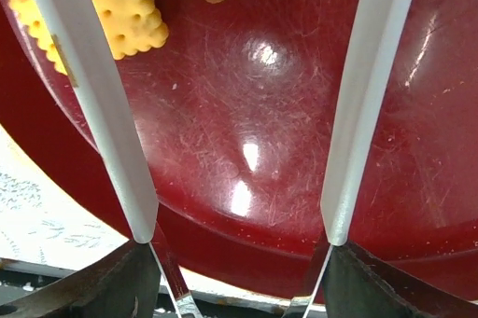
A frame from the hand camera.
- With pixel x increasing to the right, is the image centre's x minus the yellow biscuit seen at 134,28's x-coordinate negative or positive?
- positive
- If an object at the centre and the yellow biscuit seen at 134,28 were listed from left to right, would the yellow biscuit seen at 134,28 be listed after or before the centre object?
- before
